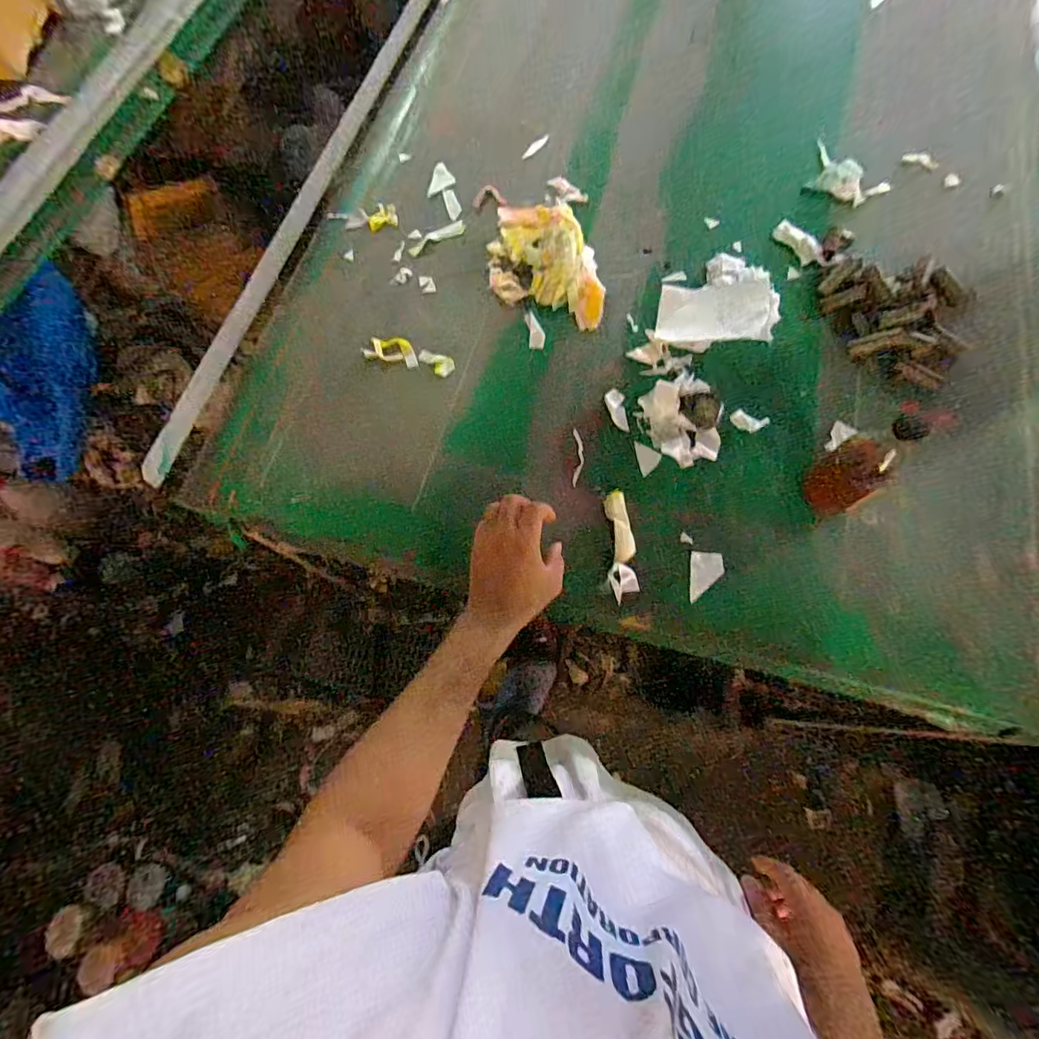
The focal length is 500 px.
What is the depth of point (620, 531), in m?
0.648
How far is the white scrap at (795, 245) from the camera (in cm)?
79.5
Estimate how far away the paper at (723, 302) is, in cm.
74.9
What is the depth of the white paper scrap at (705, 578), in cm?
62.9
